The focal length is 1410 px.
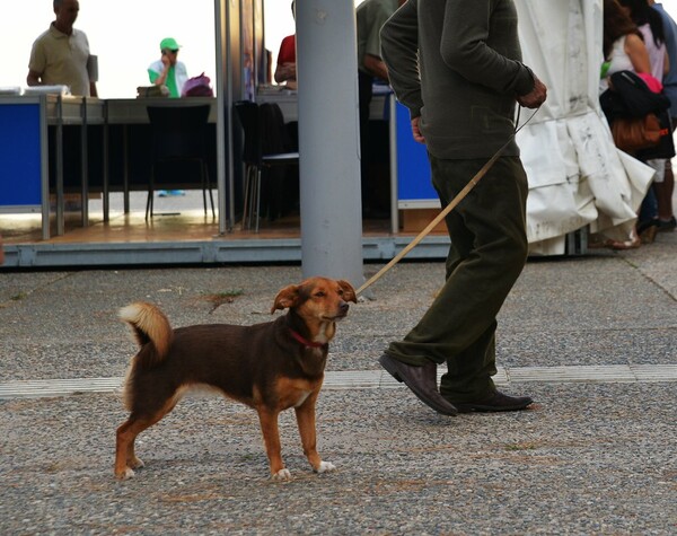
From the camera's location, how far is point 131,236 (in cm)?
1208

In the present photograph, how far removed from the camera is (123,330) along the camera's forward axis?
8367mm

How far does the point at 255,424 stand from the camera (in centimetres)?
574

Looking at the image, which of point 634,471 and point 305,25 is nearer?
point 634,471

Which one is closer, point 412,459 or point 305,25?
point 412,459

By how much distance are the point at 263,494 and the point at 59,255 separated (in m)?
7.04

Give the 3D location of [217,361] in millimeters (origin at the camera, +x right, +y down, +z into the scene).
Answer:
(-418, 323, 4855)

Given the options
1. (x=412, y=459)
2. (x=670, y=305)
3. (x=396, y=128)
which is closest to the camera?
(x=412, y=459)

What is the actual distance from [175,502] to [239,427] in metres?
1.12

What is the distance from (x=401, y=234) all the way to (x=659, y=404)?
18.5ft

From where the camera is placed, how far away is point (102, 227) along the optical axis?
13188 mm

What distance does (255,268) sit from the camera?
11.4 meters

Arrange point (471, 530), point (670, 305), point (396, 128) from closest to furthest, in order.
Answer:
point (471, 530)
point (670, 305)
point (396, 128)

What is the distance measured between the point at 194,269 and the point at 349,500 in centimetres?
700

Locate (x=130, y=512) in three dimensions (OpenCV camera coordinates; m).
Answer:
(-0.66, 0.78, 4.50)

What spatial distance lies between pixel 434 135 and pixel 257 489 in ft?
5.59

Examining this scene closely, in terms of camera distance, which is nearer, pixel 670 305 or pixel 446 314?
pixel 446 314

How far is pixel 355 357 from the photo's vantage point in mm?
7289

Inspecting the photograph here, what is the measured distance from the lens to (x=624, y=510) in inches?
172

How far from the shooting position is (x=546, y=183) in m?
10.7

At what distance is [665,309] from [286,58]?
22.6 feet

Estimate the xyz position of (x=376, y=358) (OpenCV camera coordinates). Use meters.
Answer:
(0.19, 0.46, 7.24)

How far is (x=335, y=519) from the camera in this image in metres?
4.34
